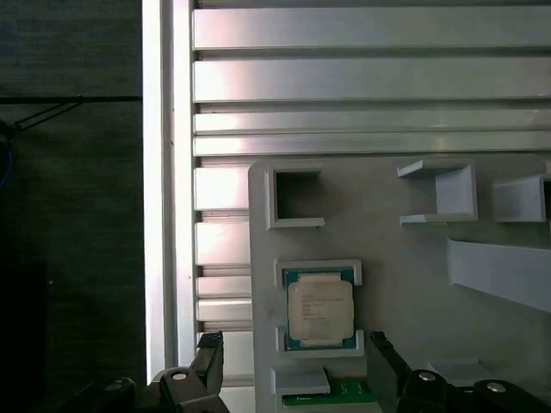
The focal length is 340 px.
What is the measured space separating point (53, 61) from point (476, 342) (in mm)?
1367

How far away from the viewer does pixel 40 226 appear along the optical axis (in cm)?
108.4

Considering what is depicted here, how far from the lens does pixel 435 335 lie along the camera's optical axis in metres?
0.242

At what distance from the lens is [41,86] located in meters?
1.111

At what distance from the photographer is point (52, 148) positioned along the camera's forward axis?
1.099 meters

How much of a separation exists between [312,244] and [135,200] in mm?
976

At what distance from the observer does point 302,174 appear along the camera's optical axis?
0.726ft

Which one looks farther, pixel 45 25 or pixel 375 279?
pixel 45 25

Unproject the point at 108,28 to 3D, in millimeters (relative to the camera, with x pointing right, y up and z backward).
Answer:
(-547, 601, -1120)

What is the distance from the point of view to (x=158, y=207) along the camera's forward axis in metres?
0.249

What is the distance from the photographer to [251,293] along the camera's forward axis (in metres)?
0.241

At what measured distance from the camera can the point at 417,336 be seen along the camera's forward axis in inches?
9.51

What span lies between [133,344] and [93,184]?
0.527 metres

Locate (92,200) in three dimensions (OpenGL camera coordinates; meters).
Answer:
(-0.583, 0.032, -1.092)

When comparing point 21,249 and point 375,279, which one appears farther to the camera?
point 21,249

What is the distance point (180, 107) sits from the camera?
0.826 feet

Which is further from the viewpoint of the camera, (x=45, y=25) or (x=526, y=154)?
(x=45, y=25)

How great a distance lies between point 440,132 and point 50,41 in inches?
52.08

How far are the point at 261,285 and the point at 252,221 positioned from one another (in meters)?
0.045

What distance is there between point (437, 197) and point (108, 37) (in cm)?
123.6

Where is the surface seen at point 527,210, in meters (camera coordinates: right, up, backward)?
(0.162, 0.000, -0.216)
